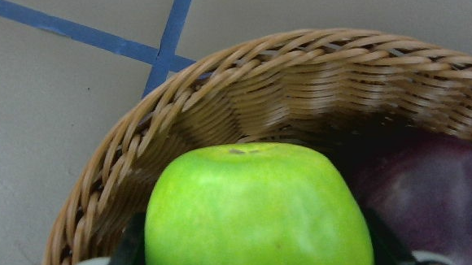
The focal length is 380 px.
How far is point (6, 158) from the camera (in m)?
0.213
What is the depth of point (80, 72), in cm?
21.9
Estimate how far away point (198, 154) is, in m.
0.158
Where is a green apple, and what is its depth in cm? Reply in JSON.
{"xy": [259, 218], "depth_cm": 13.8}
